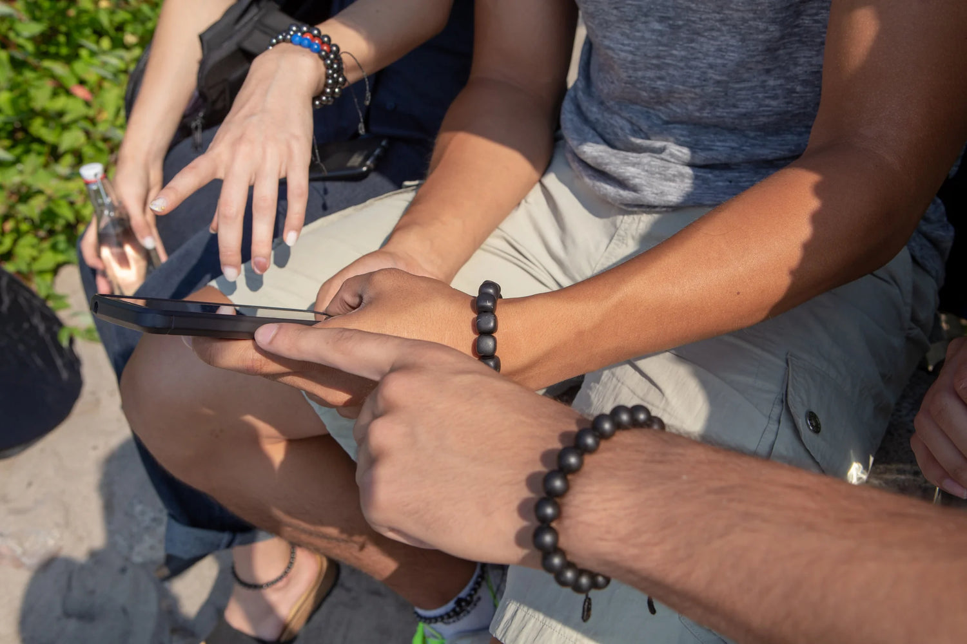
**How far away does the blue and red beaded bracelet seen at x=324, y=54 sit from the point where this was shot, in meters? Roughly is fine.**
0.63

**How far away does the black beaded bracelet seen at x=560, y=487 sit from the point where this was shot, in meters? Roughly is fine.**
0.38

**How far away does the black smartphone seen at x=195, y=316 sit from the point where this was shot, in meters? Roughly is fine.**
0.44

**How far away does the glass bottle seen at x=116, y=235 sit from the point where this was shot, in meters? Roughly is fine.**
0.74

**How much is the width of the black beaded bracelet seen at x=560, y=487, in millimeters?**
66

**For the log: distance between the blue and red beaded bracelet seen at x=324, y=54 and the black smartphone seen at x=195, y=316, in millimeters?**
258

